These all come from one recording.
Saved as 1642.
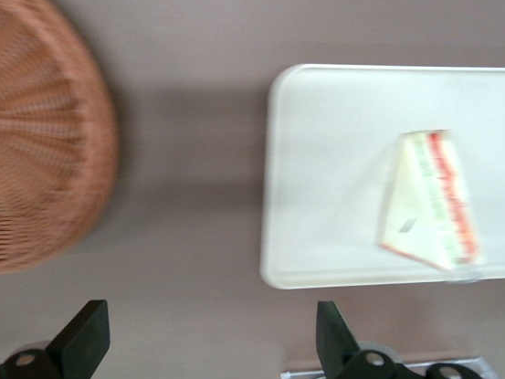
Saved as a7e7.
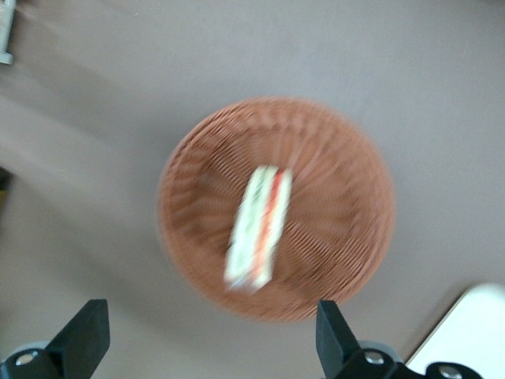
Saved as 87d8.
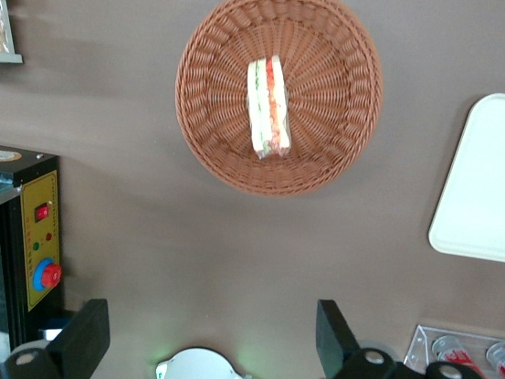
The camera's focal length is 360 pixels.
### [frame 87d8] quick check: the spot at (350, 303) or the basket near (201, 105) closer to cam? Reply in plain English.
The basket near (201, 105), it seems.

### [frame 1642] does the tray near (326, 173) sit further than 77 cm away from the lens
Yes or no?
no

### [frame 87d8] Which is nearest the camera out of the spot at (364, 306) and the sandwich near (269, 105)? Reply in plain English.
The sandwich near (269, 105) is in front.

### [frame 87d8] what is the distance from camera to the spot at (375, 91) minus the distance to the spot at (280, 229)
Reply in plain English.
Depth difference is -13.7 cm.

